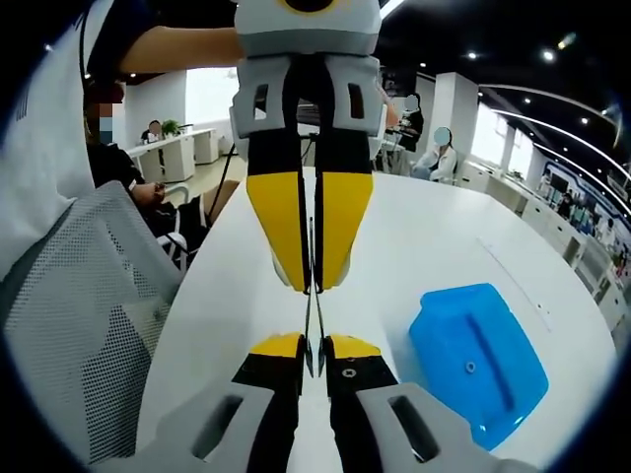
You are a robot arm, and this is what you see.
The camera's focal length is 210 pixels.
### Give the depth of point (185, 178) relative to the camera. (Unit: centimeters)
278.1

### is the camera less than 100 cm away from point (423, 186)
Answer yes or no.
yes

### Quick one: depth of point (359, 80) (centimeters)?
8.2

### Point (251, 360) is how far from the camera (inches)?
2.8

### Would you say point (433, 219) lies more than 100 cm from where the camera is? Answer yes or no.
no

